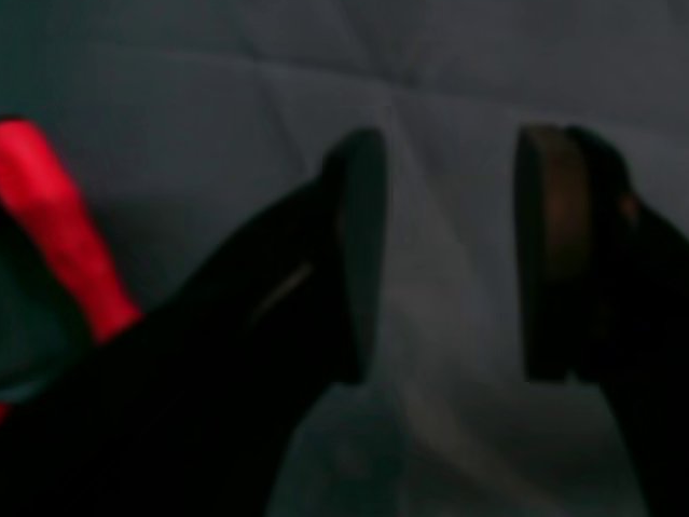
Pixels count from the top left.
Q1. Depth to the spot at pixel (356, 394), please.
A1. 19.6 centimetres.

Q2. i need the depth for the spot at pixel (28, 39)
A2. 21.5 centimetres.

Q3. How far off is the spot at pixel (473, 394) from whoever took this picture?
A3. 18.6 centimetres.

